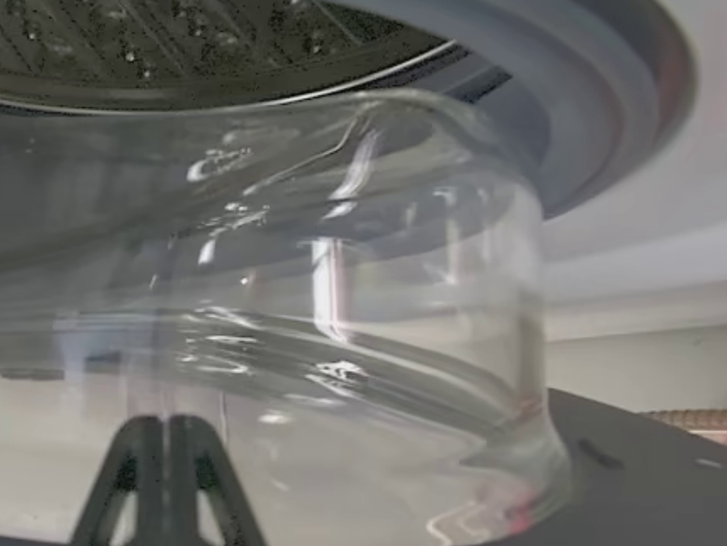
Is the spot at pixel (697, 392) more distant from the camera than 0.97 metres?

No.

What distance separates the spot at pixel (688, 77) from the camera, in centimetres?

23.0 centimetres.

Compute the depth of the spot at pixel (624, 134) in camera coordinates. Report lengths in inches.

10.3 inches.

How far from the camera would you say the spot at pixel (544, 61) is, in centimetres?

21.1 centimetres.

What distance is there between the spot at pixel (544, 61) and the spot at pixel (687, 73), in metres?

0.039 metres.

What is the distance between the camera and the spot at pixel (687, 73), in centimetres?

22.8 centimetres.

